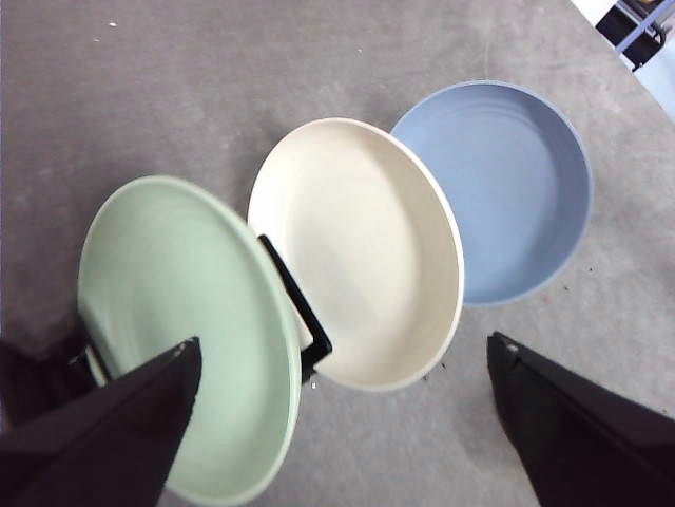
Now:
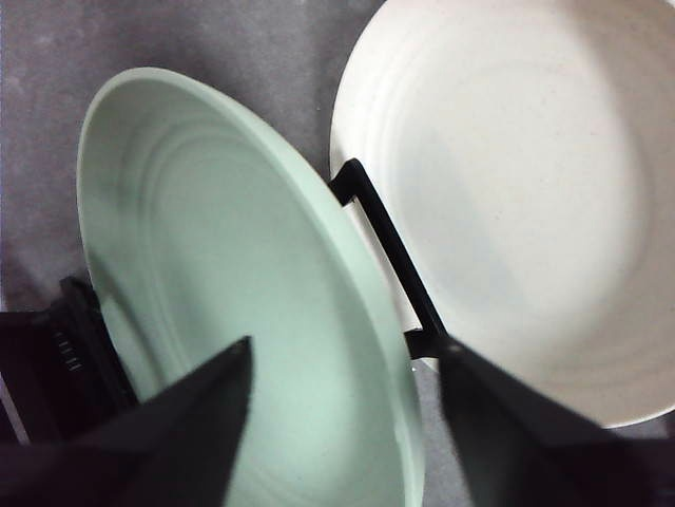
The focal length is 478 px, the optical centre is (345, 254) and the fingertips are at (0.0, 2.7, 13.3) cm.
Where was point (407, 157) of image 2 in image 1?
[297, 233]
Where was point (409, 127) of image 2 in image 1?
[297, 215]
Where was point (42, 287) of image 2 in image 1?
[36, 338]
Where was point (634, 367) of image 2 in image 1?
[433, 337]
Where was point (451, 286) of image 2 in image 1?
[333, 316]
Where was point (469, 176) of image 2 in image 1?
[333, 241]
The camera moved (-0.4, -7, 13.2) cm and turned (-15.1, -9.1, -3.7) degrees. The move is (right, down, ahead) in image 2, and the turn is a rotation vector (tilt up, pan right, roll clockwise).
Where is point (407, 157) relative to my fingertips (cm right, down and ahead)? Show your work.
Same point in image 1: (297, 233)
Lens distortion: small
Corrected for the turn = (297, 233) rotated by (15.1, 9.1, 3.7) degrees = (379, 102)
Parallax in y = 102 - 157 = -55 px
Pixels from centre = 102 - 254 = -152 px
Depth = (focal length * move down - pixels from centre * move ahead) / parallax = (478 * (-7) - (-152) * 13.2) / (-55) = (-3346 - (-2006.4)) / (-55) = -1339.6 / (-55) = 24.4 cm
Right of the camera = (x - centre x) * depth / focal length = (407 - 345) * 24.4 / 478 = 3.2 cm
Down from the camera = (y - centre y) * depth / focal length = (157 - 254) * 24.4 / 478 = -5.0 cm
Offset = (right, down, depth) - fingertips = (3.2, -5.0, 24.4) - (0.0, 2.7, 13.3) = (3.2, -7.7, 11.1) cm
Between the fingers? no
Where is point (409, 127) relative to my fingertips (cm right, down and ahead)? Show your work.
Same point in image 1: (297, 215)
Lens distortion: small
Corrected for the turn = (297, 215) rotated by (15.1, 9.1, 3.7) degrees = (380, 82)
Parallax in y = 82 - 127 = -45 px
Pixels from centre = 82 - 254 = -172 px
Depth = (focal length * move down - pixels from centre * move ahead) / parallax = (478 * (-7) - (-172) * 13.2) / (-45) = (-3346 - (-2270.4)) / (-45) = -1075.6 / (-45) = 23.9 cm
Right of the camera = (x - centre x) * depth / focal length = (409 - 345) * 23.9 / 478 = 3.2 cm
Down from the camera = (y - centre y) * depth / focal length = (127 - 254) * 23.9 / 478 = -6.3 cm
Offset = (right, down, depth) - fingertips = (3.2, -6.3, 23.9) - (0.0, 2.7, 13.3) = (3.2, -9.0, 10.6) cm
Between the fingers? no
